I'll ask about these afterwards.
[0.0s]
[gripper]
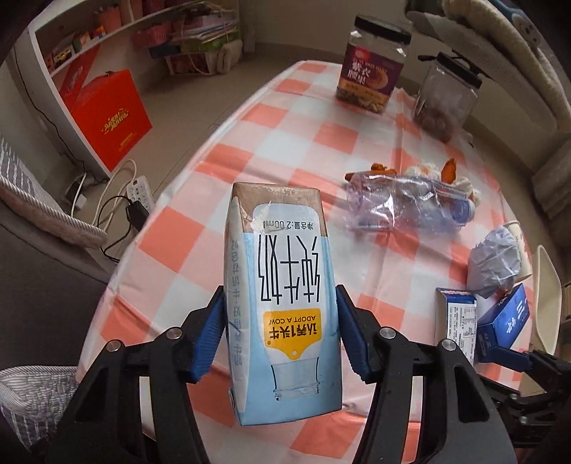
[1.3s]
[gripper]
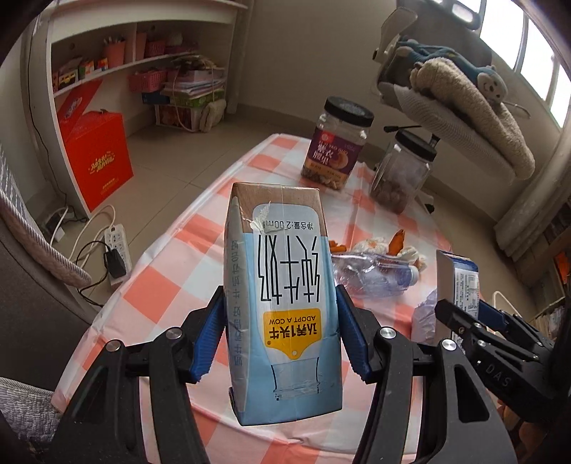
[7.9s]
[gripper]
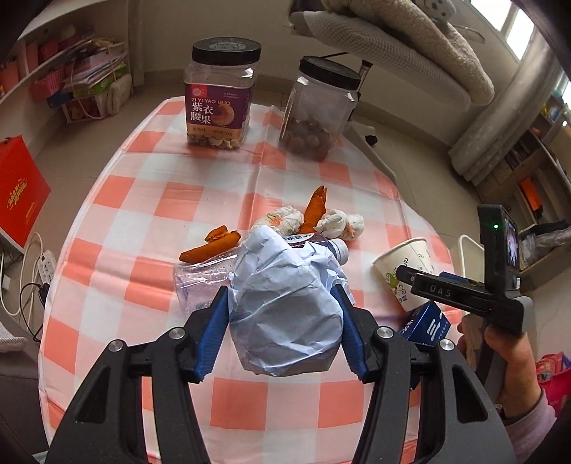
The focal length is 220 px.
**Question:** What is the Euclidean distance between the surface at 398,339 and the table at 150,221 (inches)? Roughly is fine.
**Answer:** Straight line: 11 inches.

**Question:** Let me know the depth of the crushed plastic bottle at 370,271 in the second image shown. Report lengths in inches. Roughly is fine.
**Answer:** The crushed plastic bottle at 370,271 in the second image shown sits about 10 inches away.

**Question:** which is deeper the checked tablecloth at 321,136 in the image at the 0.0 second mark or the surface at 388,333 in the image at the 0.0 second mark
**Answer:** I think the checked tablecloth at 321,136 in the image at the 0.0 second mark.

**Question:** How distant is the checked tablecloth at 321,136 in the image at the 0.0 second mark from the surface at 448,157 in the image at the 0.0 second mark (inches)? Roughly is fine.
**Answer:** ~9 inches

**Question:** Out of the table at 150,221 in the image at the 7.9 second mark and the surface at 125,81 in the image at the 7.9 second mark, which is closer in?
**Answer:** The table at 150,221 in the image at the 7.9 second mark is nearer.

